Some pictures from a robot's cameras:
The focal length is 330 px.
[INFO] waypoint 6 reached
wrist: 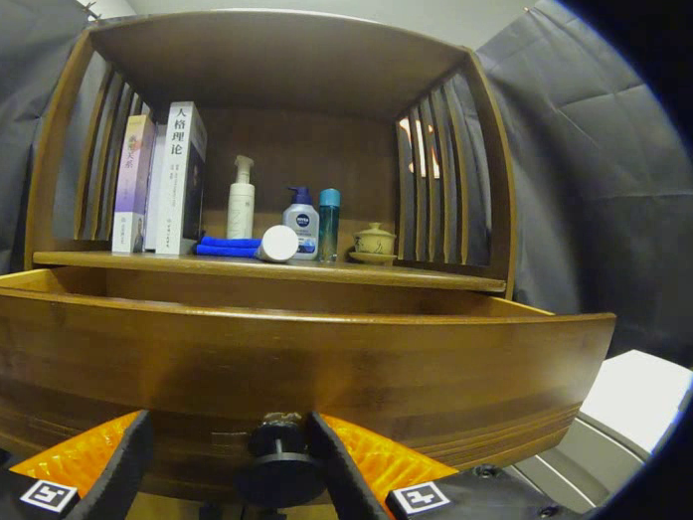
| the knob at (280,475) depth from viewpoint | 99 mm |
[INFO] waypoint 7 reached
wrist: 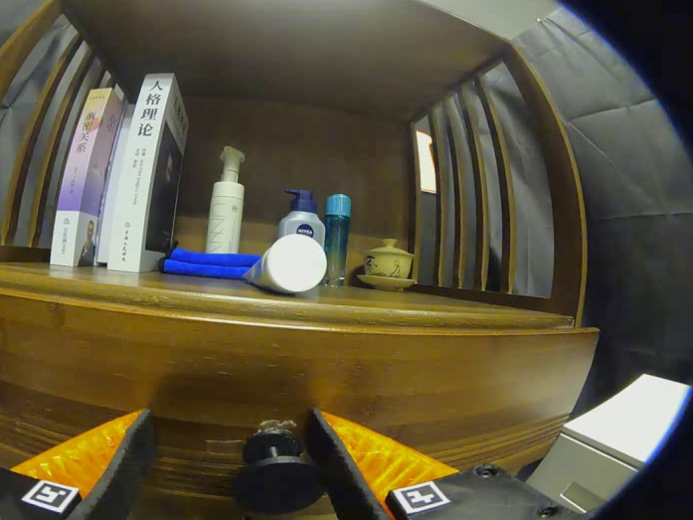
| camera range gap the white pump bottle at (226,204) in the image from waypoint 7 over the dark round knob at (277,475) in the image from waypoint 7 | 294 mm |
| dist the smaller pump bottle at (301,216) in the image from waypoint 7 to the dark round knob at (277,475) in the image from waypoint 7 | 360 mm |
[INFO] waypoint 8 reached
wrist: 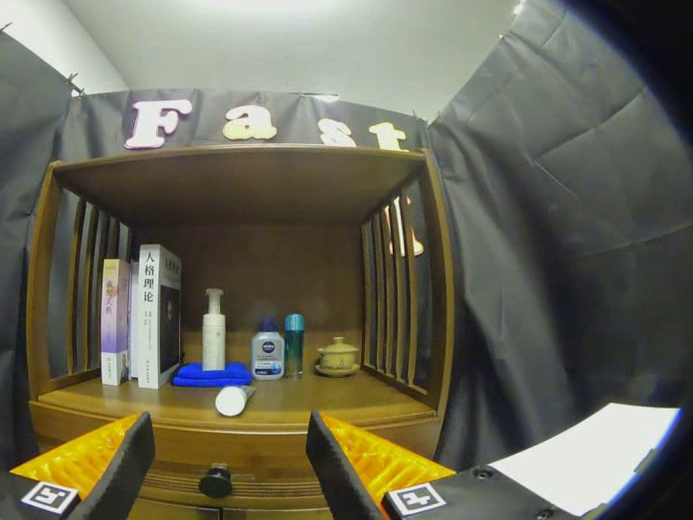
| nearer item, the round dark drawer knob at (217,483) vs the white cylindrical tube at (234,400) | The round dark drawer knob |
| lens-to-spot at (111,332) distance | 400 mm |
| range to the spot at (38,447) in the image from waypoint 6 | 94 mm |
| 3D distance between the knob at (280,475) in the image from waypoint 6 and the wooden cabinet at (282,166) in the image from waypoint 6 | 634 mm |
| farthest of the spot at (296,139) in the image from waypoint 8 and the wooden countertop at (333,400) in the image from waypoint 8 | The spot at (296,139) in the image from waypoint 8 |
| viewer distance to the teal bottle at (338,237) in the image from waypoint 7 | 446 mm |
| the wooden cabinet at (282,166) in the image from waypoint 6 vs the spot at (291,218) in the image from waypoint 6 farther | The wooden cabinet at (282,166) in the image from waypoint 6 |
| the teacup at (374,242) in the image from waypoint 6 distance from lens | 585 mm |
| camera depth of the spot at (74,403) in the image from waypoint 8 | 271 mm |
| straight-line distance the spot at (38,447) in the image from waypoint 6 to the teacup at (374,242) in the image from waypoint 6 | 565 mm |
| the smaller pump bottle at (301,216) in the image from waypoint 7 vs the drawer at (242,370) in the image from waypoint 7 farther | The smaller pump bottle |
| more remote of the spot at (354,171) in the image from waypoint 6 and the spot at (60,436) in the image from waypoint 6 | The spot at (354,171) in the image from waypoint 6 |
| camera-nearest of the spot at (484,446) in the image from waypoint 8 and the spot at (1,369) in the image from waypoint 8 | The spot at (1,369) in the image from waypoint 8 |
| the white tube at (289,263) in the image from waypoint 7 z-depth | 185 mm |
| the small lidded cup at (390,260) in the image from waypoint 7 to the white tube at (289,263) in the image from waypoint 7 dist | 303 mm |
